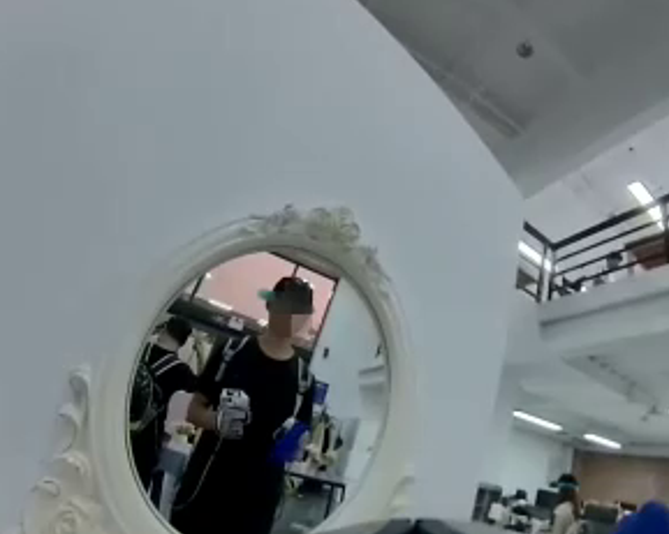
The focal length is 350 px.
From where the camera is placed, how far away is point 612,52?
120.28 inches

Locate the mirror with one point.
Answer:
[262, 417]

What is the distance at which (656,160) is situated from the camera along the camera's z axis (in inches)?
143.54

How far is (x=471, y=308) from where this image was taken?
79.2cm

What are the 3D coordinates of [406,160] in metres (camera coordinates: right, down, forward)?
(0.173, -0.272, 0.874)

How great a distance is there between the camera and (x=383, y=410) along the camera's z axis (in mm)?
647

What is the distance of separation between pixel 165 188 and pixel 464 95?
4932 mm

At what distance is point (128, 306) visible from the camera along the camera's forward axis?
54.6cm

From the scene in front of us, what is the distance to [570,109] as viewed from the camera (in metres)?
3.743

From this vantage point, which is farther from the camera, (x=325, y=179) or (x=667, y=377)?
(x=667, y=377)

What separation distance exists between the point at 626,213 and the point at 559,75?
2099 mm

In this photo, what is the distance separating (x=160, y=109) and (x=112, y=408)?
56.7 cm

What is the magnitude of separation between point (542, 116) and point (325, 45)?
14.837 feet

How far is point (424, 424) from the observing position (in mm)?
637

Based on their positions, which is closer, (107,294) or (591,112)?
(107,294)

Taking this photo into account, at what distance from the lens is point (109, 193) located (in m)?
0.602

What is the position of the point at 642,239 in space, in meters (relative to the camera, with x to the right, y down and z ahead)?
(2.639, -0.384, 2.383)

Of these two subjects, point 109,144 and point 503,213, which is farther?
point 503,213
